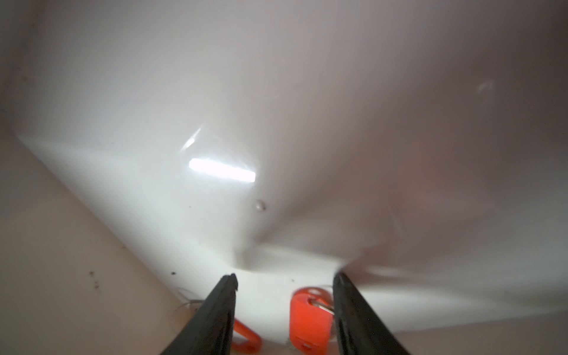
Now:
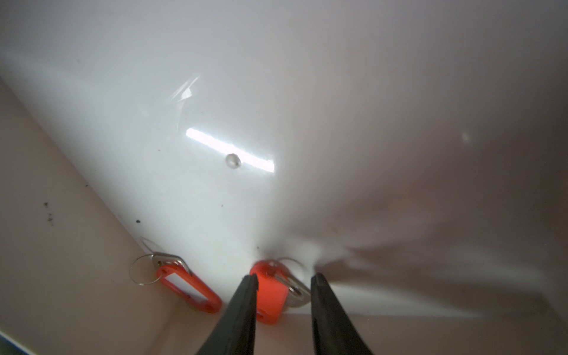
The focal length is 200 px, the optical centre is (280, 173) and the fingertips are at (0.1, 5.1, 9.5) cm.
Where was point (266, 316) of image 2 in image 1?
[315, 348]
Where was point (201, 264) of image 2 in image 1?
[239, 306]
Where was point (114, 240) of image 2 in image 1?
[153, 296]
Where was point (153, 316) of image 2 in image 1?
out of view
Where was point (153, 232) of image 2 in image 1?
[188, 282]
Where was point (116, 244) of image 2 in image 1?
[155, 299]
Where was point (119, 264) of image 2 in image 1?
[159, 319]
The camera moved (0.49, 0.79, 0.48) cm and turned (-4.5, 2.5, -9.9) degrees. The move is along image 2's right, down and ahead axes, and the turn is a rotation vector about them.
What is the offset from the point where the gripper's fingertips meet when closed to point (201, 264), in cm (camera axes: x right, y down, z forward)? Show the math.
In image 1: (239, 306)
Lens distortion: small, but non-square pixels can throw off triangulation
Depth ≈ 11.6 cm
Right of the camera ≈ -4.6 cm
Down from the camera ≈ 4.9 cm
From the fingertips = (right, down, depth) − fingertips = (-4.6, 4.9, 11.6) − (0.1, 5.1, 9.5) = (-4.7, -0.2, 2.1) cm
If I closed now, would that point be between the fingertips? no
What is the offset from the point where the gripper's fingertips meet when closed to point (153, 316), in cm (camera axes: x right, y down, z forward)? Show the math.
In image 1: out of view, so can't triangulate
Depth ≈ 12.5 cm
Right of the camera ≈ -7.9 cm
Down from the camera ≈ 8.3 cm
From the fingertips = (right, down, depth) − fingertips = (-7.9, 8.3, 12.5) − (0.1, 5.1, 9.5) = (-8.0, 3.2, 3.0) cm
If I closed now, would that point be between the fingertips? no
